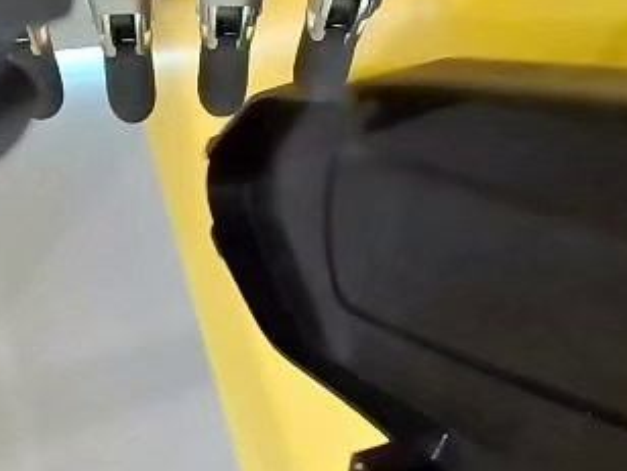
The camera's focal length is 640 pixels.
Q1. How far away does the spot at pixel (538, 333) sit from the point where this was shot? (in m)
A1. 0.195

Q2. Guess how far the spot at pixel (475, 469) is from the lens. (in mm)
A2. 227

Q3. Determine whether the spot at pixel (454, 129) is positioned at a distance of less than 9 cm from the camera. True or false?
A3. false

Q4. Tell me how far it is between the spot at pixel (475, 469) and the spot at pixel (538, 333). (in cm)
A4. 6.0

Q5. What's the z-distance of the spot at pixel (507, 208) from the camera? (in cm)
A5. 19.4

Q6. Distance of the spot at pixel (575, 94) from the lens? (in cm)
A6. 17.3

